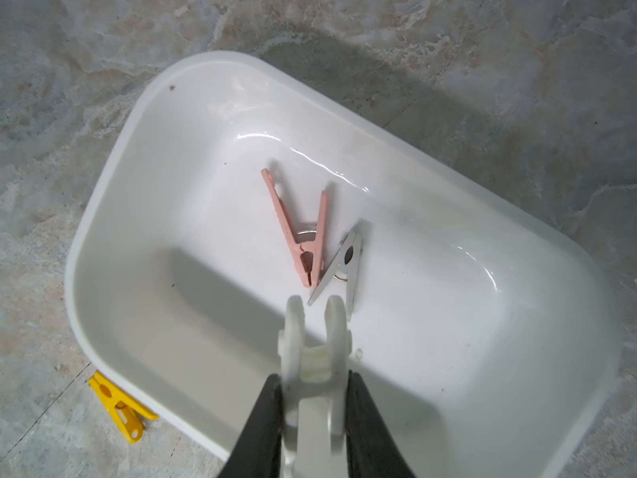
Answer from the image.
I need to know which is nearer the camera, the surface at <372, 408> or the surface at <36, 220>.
the surface at <372, 408>
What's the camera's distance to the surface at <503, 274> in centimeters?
about 17.1 centimeters
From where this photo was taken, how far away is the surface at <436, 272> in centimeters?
about 18.2 centimeters
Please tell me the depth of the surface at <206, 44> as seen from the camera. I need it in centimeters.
about 18.4 centimeters
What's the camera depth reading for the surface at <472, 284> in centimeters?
about 18.1 centimeters
